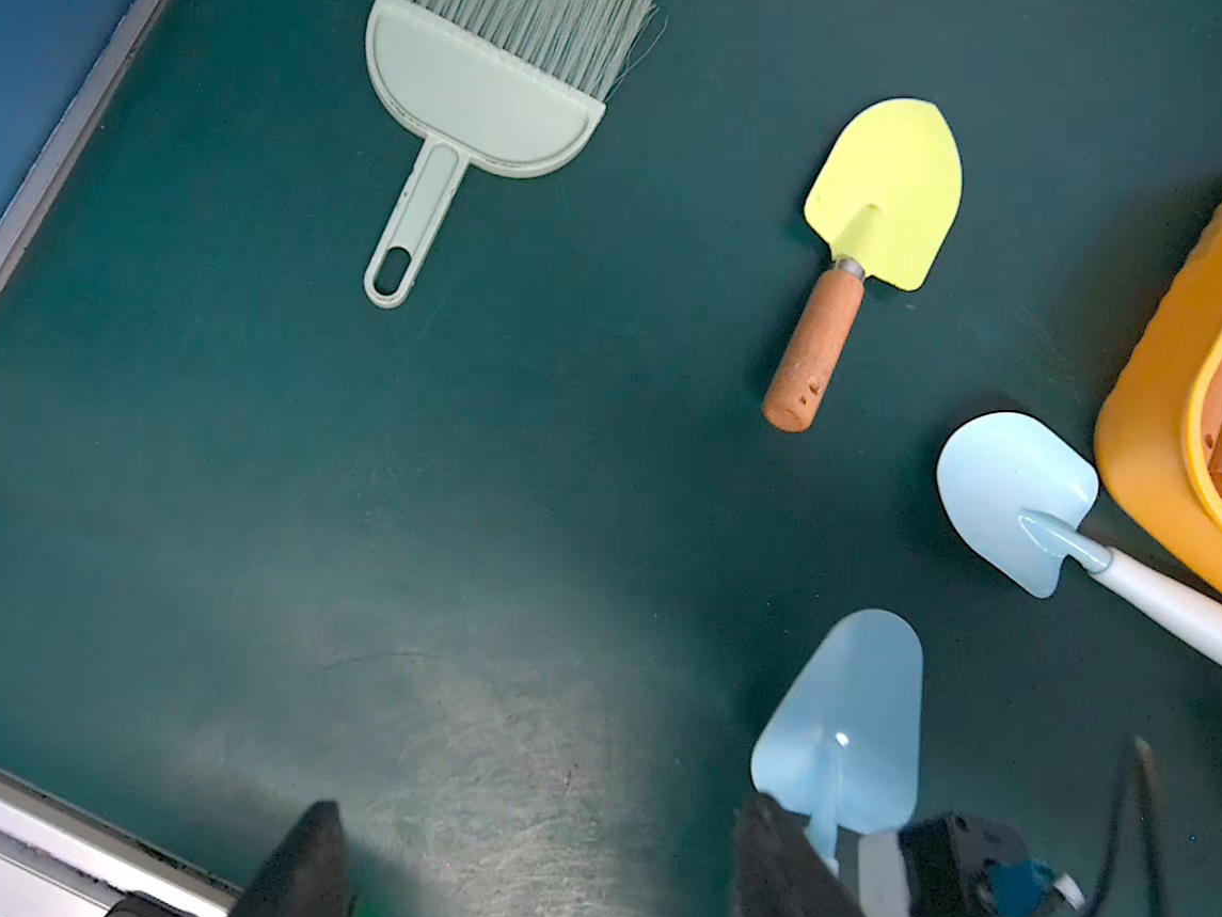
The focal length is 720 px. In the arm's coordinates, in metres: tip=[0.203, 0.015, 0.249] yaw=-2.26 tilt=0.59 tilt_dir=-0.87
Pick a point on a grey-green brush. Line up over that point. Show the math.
Grey-green brush: at (494, 51)
Spot straight below the gripper: (478, 562)
Gap right in the image ≈ 0.006 m
Gap up in the image ≈ 0.227 m
Image right, in the arm's axes = (cos(yaw), sin(yaw)) = (cos(-2.26), sin(-2.26)) = (-0.636, -0.772)
Image up, in the arm's axes = (-sin(yaw), cos(yaw)) = (0.772, -0.636)
Move = gap right * image right + gap up * image up = 0.006 * (-0.636, -0.772) + 0.227 * (0.772, -0.636) = (0.171, -0.149) m
New position = tip + move = (0.203, 0.015) + (0.171, -0.149) = (0.374, -0.134) m
Length of the move = sqrt(0.171^2 + (-0.149)^2) = 0.227 m
Lined up already (within 0.02 m)? 0.227 >= 0.02, so no
